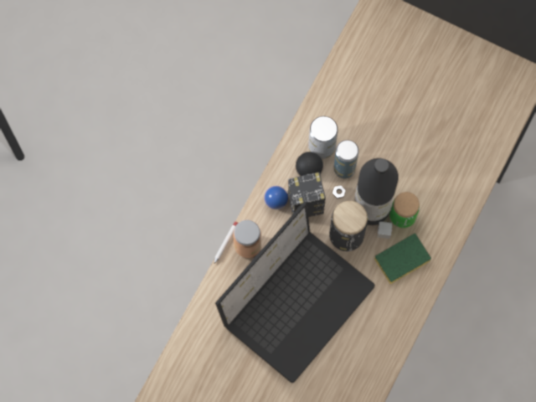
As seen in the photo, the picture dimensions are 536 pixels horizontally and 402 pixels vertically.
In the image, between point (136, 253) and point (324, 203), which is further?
point (136, 253)

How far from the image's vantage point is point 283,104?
4.272 metres

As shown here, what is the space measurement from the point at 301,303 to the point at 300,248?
13.3 centimetres

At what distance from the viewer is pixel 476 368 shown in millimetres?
4021

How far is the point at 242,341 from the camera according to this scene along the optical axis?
3.156 m

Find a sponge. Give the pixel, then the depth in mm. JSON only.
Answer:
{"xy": [402, 258], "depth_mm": 3201}

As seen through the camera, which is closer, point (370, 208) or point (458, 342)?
point (370, 208)

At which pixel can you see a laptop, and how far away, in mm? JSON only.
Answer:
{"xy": [292, 297], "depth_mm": 3185}

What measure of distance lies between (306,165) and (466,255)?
3.469 ft

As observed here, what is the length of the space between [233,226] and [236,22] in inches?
50.47

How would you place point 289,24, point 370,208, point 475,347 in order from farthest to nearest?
point 289,24, point 475,347, point 370,208

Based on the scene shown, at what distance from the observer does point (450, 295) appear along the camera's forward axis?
4087mm

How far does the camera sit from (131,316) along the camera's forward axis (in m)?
4.068

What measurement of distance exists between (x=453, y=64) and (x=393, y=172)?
488mm

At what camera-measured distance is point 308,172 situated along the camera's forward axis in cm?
323.4

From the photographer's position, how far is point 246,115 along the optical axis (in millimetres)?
4262

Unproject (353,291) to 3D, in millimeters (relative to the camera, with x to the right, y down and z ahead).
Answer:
(199, 211, 3190)

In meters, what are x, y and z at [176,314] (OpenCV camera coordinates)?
(-0.272, 0.336, 4.071)

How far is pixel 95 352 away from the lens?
13.244ft
